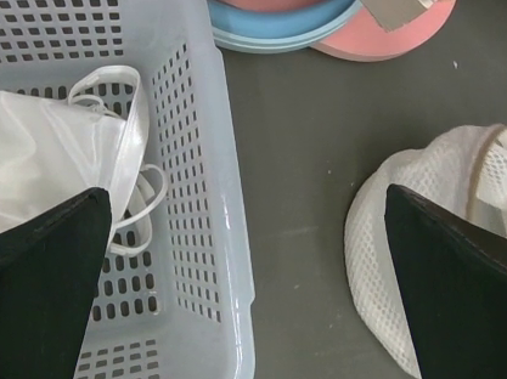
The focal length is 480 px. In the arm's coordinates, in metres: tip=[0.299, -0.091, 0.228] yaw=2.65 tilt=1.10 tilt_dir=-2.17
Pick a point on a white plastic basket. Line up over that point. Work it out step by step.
White plastic basket: pixel (18, 21)
Going straight down, the gripper lands at: (203, 217)
Gap right in the picture ≈ -0.116 m
Gap up in the picture ≈ 0.121 m
Picture right, in the arm's axes = (cos(yaw), sin(yaw)) = (cos(2.65), sin(2.65)) = (-0.882, 0.472)
Picture up, in the arm's axes = (-sin(yaw), cos(yaw)) = (-0.472, -0.882)
Move = gap right × picture right + gap up × picture up = -0.116 × (-0.882, 0.472) + 0.121 × (-0.472, -0.882) = (0.045, -0.161) m
New position = tip + move = (0.299, -0.091) + (0.045, -0.161) = (0.344, -0.252) m
Length of the move = √(0.045² + (-0.161)²) = 0.167 m
Lined up to begin with (within 0.02 m)? 0.167 ≥ 0.02, so no
